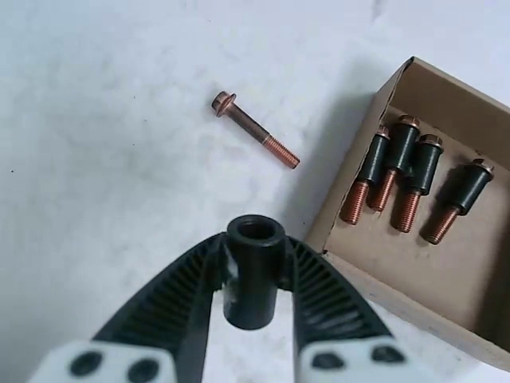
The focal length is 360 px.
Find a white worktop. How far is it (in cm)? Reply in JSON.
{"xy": [120, 159], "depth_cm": 24.4}
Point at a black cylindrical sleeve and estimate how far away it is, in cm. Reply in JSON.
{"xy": [253, 275], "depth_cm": 11.8}
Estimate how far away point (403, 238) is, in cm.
26.3
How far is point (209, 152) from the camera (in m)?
0.255
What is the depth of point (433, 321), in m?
0.212
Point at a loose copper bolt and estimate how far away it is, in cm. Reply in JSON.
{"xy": [259, 132], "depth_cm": 25.4}
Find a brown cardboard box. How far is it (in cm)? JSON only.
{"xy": [398, 298], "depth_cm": 20.4}
